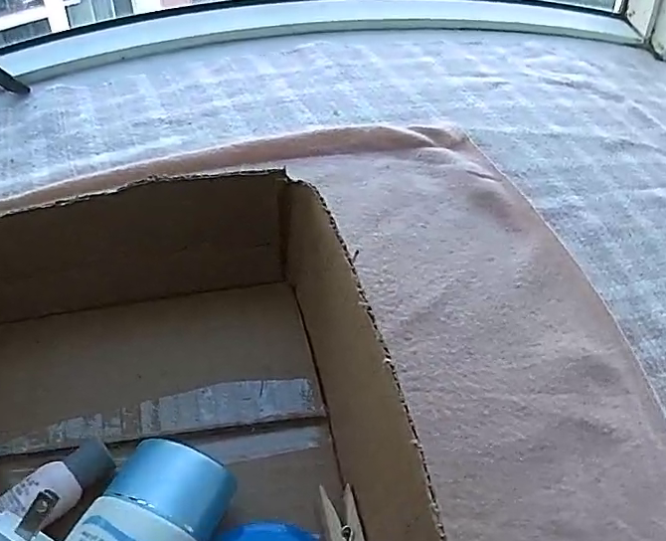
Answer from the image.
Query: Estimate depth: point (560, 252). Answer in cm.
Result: ~34.4 cm
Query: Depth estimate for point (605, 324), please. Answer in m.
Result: ~0.308 m
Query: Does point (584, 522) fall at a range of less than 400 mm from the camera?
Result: yes
